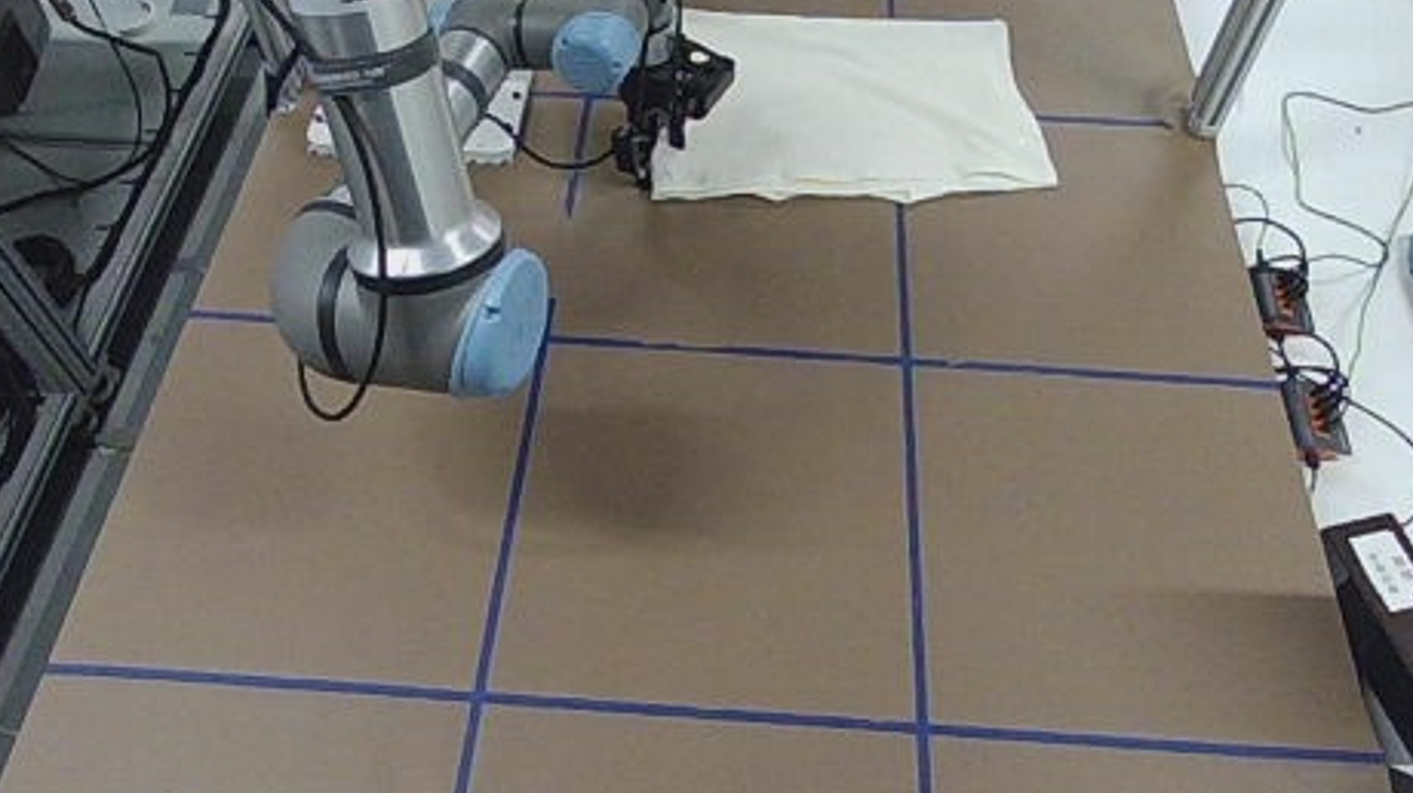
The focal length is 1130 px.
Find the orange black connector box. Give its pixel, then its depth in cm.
(1279, 290), 138.0 cm
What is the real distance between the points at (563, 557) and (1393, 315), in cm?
106.8
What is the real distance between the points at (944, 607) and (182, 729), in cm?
70.0
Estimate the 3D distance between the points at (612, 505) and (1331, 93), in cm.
124.4
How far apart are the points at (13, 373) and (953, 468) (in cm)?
173.5
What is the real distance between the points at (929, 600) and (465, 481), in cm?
47.4
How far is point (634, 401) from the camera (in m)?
1.205
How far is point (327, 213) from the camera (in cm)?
93.1
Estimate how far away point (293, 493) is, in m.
1.145
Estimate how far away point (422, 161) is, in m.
0.775
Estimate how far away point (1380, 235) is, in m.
1.485
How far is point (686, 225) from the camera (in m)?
1.351
